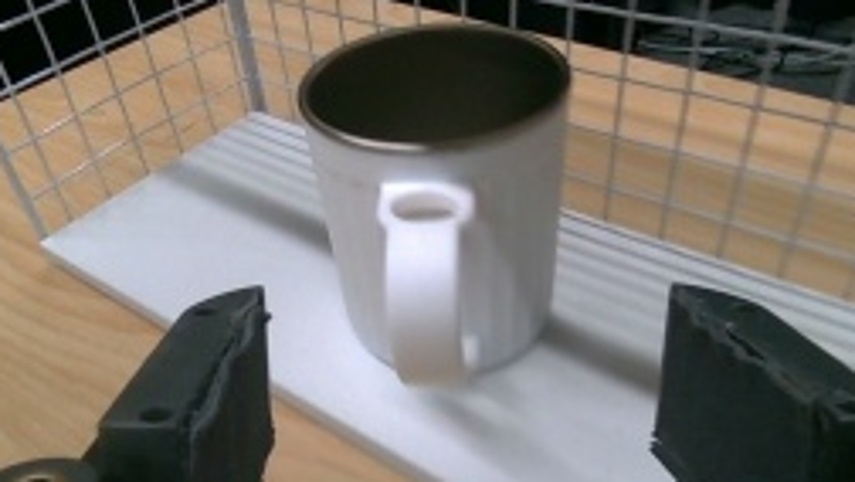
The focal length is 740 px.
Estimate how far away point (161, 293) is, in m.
0.329
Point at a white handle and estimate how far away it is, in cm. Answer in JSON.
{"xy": [425, 208], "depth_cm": 21.0}
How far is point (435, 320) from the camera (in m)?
0.195
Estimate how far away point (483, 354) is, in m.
0.266
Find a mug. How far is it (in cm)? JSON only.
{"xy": [435, 100], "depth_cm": 28.1}
